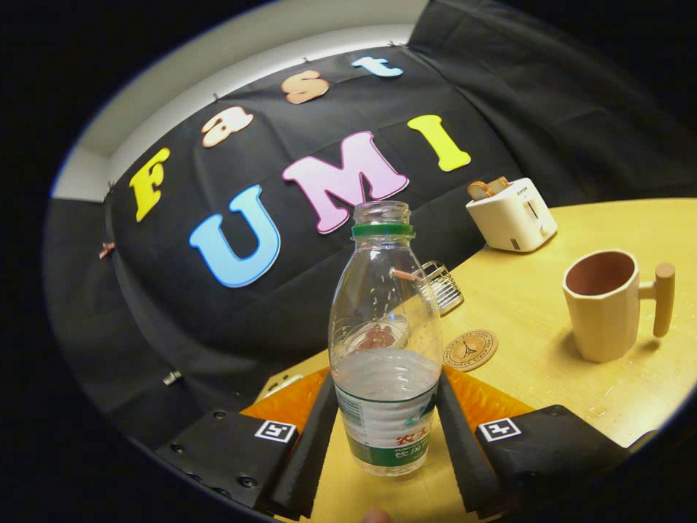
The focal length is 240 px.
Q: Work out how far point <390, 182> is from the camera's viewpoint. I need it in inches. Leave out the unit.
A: 28.9
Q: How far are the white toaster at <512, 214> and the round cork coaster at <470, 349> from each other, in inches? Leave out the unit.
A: 13.4
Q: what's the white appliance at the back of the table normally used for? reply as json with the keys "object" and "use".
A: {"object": "toaster", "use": "toasting bread"}
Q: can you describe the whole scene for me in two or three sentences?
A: a fisheye view shows a gripper in front of a yellowish wooden table, with a clear plastic container between its fingers. a white toaster, a mug with a wooden handle and a round coaster are also on the table. behind it hangs a black cloth with big colorful letters spelling "fast umi".
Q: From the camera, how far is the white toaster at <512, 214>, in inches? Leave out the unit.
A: 16.3
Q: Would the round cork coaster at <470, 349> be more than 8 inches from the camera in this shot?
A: yes
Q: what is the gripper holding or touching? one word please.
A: bottle
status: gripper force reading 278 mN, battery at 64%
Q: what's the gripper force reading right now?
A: the gripper force reading is 278 mN.
